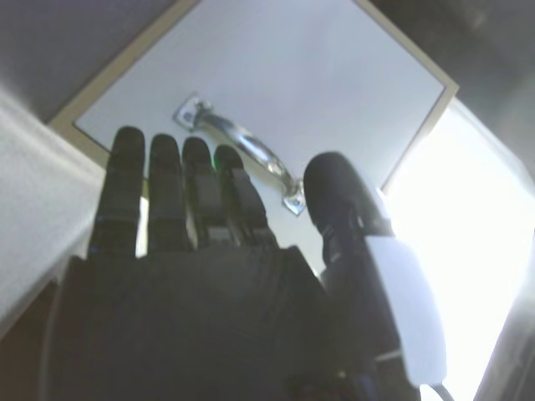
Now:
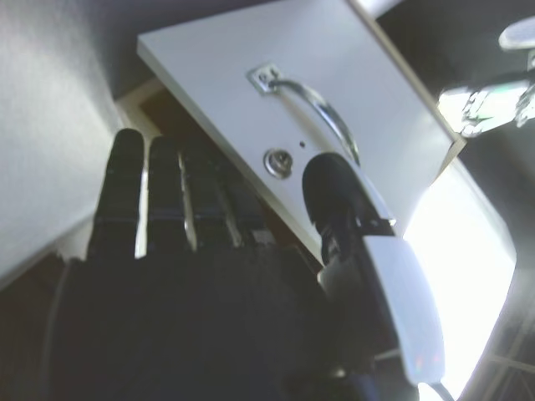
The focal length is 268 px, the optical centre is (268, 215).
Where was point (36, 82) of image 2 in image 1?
out of view
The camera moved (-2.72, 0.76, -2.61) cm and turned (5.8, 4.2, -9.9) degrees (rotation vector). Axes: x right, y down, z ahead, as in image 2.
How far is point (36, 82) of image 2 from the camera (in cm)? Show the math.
In image 1: out of view, so can't triangulate
Depth by eye: about 15.5 cm
